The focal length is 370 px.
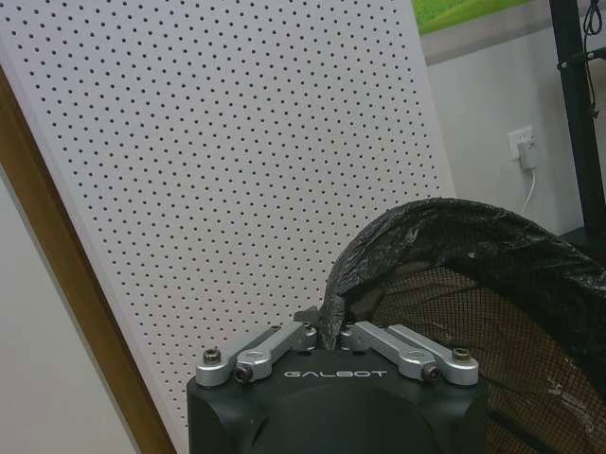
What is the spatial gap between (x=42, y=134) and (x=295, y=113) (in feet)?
1.084

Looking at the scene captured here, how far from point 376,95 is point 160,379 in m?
0.519

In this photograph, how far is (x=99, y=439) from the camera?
593mm

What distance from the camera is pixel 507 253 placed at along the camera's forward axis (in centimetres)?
26.6

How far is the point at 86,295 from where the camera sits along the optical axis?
0.585 m

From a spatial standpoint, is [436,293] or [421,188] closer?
[436,293]

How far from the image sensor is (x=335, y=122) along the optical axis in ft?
1.720

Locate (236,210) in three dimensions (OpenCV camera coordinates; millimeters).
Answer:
(-95, -32, 524)

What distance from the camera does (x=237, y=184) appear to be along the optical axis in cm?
51.9

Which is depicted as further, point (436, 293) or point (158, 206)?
point (158, 206)

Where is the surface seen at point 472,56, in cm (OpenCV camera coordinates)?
(49.0, -51.5, 106.9)

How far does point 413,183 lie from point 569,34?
785mm

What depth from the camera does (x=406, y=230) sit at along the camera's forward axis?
24.7cm

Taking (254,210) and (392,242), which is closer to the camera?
(392,242)

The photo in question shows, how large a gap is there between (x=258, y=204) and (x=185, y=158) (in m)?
0.117

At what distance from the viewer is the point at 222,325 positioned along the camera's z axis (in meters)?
0.549

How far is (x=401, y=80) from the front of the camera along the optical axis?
528 millimetres
